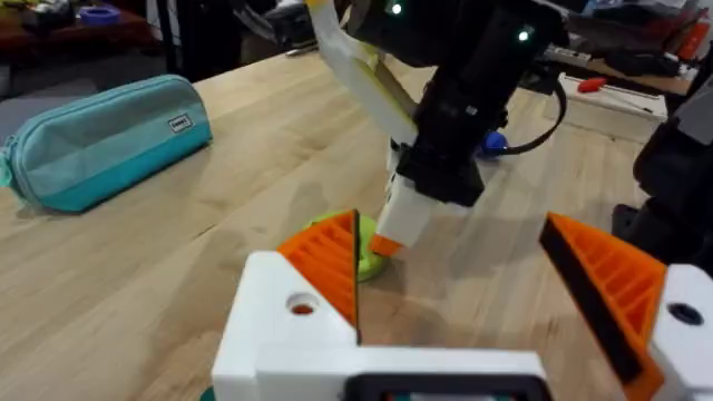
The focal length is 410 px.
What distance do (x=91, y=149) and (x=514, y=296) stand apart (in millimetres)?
443

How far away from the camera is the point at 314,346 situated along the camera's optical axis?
9.0cm

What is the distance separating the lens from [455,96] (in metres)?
0.263

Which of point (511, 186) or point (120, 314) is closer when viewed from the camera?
point (120, 314)

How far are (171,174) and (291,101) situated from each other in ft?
0.891

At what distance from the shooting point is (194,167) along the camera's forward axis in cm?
50.7

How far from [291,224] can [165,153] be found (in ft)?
0.612

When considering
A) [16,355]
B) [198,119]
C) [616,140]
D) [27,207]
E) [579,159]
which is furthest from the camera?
[616,140]

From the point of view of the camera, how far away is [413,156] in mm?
280

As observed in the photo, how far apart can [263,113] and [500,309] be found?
0.463 m

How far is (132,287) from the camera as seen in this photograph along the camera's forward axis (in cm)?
35.2

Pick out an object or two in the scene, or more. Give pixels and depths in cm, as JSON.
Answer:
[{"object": "green disc", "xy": [370, 258], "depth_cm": 37.4}]

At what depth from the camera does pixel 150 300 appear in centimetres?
34.3

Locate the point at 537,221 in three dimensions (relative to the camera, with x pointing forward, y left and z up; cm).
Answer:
(48.1, -21.9, -2.0)

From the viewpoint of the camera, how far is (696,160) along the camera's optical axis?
325mm

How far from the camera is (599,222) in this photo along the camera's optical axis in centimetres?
49.1

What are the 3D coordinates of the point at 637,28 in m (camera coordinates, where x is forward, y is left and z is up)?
(1.324, -0.930, 0.576)
